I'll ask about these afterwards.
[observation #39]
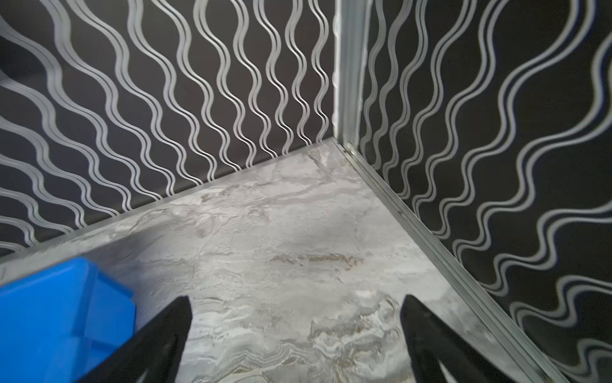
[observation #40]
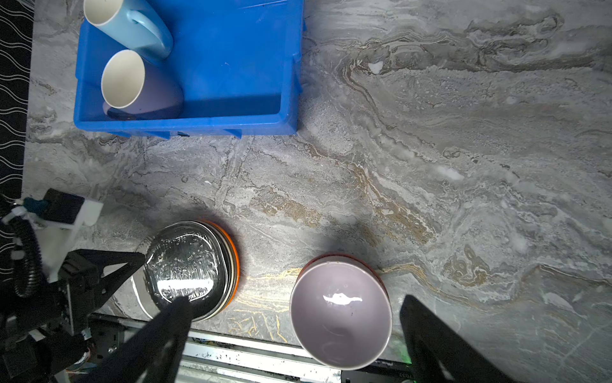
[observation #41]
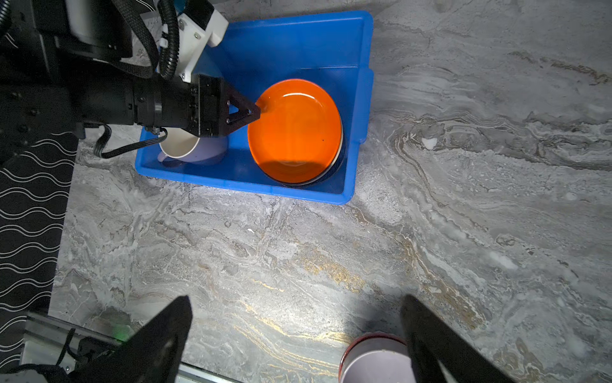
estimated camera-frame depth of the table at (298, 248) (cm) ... 37.0
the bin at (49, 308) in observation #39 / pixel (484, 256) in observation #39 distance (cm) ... 46.4
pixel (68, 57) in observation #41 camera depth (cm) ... 18.3
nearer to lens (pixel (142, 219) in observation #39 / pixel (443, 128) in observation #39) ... pixel (443, 128) in observation #39
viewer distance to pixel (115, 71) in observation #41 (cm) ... 21.1
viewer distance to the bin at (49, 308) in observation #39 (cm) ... 19.4
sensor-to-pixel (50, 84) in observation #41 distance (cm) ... 17.0
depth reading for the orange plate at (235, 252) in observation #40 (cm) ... 34.5
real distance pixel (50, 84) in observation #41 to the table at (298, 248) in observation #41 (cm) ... 33.4
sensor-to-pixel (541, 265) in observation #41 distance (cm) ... 27.9
